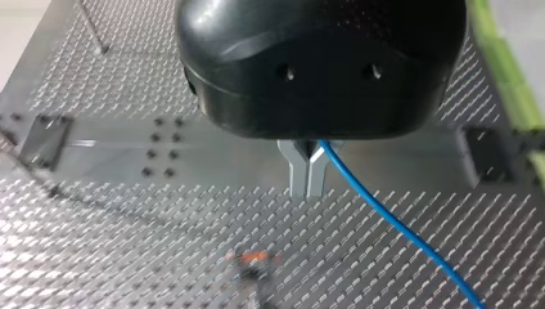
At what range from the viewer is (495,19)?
28.90 inches

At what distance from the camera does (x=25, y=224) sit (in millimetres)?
491

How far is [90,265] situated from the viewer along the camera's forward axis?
463mm

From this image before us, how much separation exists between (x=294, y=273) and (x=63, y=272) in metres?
0.270

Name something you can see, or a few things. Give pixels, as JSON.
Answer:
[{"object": "blue cable", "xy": [395, 222]}]

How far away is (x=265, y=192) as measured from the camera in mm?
520

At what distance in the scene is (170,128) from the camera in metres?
0.579

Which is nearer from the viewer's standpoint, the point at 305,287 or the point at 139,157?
the point at 305,287

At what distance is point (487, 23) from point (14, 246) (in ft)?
2.735

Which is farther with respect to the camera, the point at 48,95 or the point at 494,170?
the point at 48,95

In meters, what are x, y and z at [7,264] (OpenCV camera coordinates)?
(-0.318, 0.120, 0.462)

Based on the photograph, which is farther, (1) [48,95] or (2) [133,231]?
(1) [48,95]

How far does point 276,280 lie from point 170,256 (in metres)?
0.131

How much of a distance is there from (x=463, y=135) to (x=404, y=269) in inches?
9.14

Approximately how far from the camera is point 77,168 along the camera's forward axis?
53.7 centimetres

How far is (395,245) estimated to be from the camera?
48.1cm

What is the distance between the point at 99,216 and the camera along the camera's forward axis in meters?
0.498

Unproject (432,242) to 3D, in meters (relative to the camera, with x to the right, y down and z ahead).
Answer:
(0.193, 0.098, 0.484)
